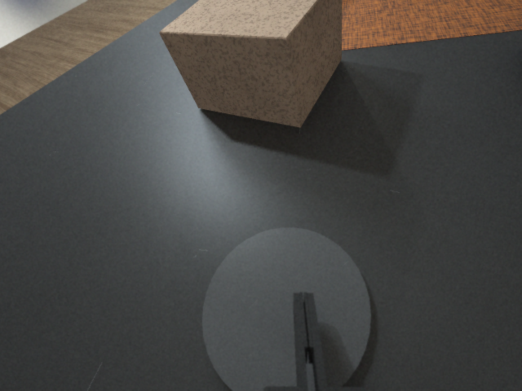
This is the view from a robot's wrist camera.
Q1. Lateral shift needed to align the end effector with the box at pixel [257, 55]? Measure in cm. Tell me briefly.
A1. From here, 2.8cm to the left.

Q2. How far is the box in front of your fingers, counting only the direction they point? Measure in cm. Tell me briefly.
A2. About 10.1cm, forward only.

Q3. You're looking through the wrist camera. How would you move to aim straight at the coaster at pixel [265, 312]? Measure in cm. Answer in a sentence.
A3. It needs 1.9cm to the left and 1.3cm down.

